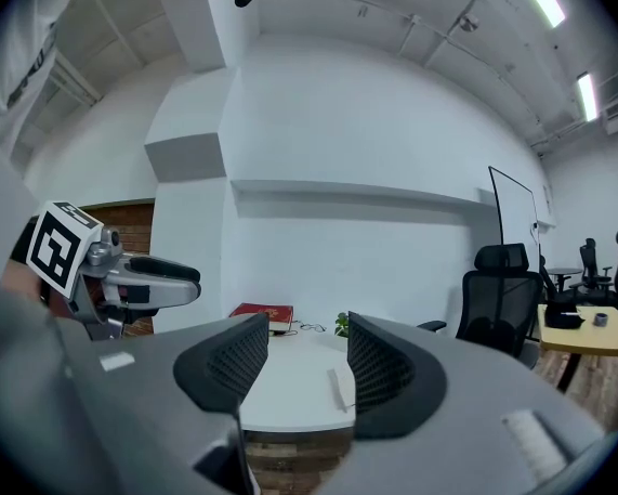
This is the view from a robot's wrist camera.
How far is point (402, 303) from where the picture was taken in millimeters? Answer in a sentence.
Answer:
It's about 877 millimetres away.
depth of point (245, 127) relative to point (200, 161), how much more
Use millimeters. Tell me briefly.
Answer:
106 millimetres, approximately.
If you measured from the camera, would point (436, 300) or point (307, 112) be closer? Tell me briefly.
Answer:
Looks like point (307, 112).
